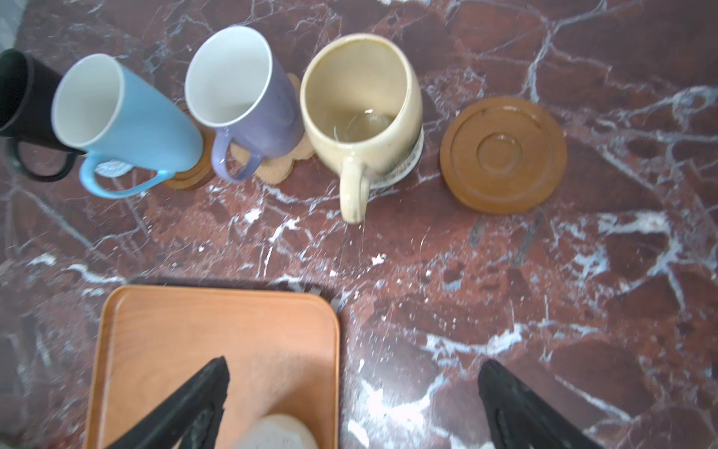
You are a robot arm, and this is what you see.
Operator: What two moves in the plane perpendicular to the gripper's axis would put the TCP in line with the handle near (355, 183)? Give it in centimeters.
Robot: 0.7 cm right; 2.7 cm up
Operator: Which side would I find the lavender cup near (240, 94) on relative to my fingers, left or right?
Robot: left
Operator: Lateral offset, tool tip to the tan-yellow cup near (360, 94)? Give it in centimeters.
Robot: 1.4 cm right
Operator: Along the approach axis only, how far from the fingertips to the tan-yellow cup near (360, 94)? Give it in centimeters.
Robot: 21.9 cm
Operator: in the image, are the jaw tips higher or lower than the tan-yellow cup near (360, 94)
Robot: lower
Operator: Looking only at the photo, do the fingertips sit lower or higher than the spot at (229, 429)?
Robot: higher
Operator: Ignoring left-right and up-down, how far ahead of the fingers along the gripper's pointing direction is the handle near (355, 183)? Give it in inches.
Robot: 5.0 in
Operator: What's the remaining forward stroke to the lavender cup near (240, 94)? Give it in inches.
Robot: 10.0 in
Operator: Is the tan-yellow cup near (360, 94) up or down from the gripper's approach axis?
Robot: up
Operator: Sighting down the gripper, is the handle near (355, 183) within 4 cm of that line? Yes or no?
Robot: yes
